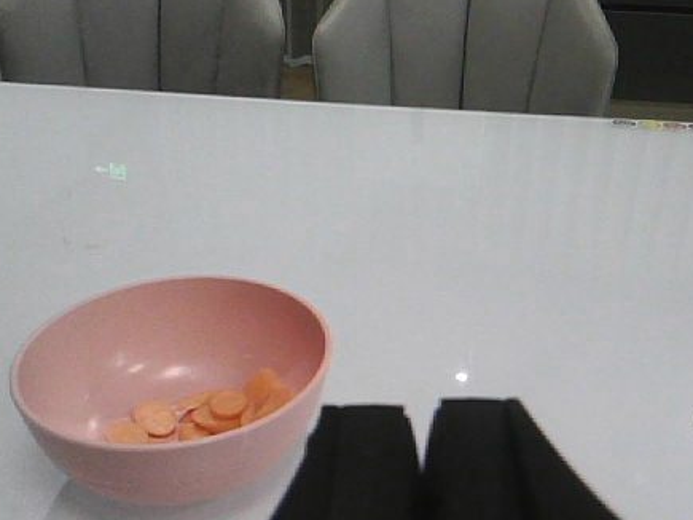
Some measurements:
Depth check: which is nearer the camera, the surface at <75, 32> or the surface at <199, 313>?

surface at <199, 313>

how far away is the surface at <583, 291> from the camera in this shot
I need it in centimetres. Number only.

52.6

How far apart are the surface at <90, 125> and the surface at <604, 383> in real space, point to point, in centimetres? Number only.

60.1

